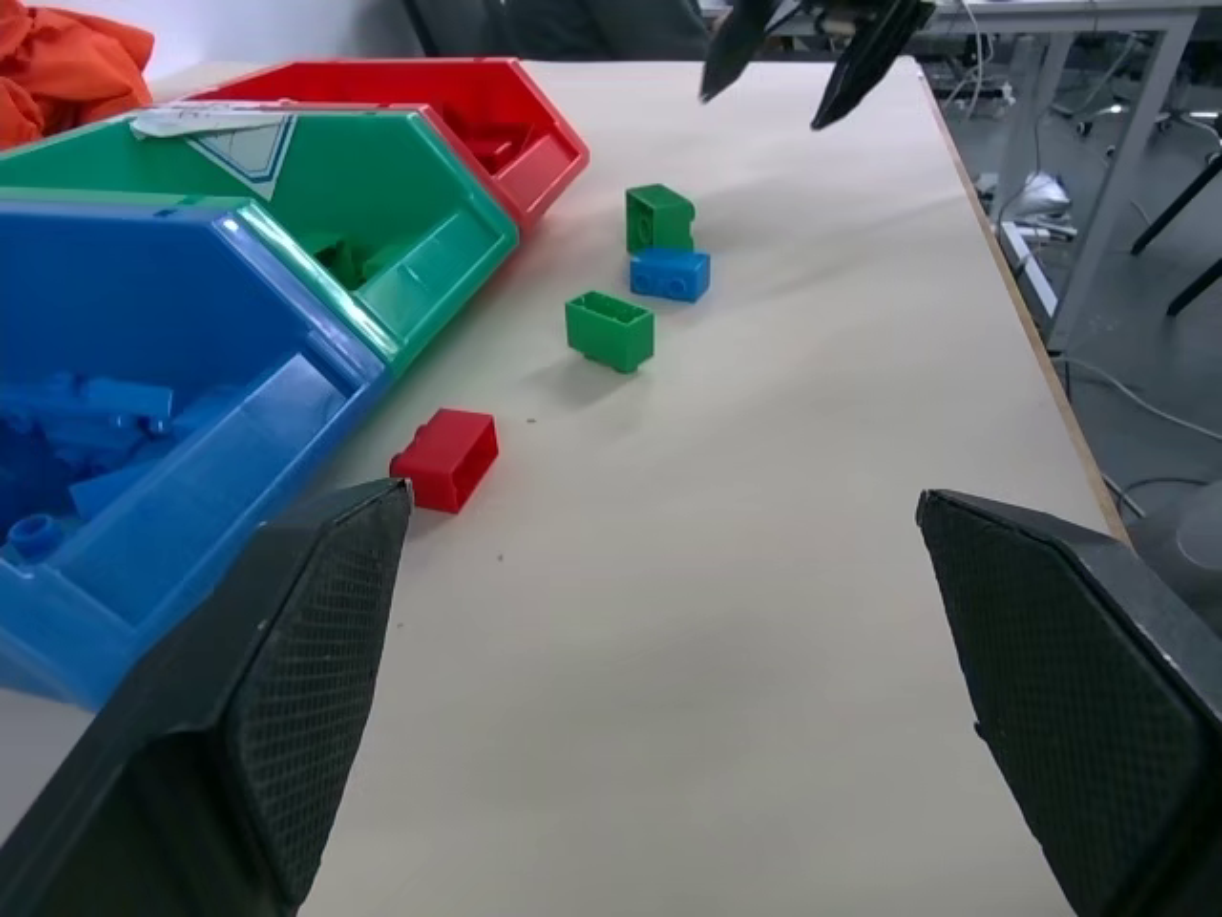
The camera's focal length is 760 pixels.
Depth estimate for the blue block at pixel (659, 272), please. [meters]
0.333
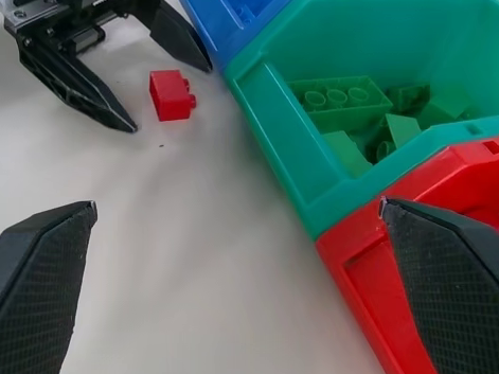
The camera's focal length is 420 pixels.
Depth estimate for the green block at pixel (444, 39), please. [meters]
0.276
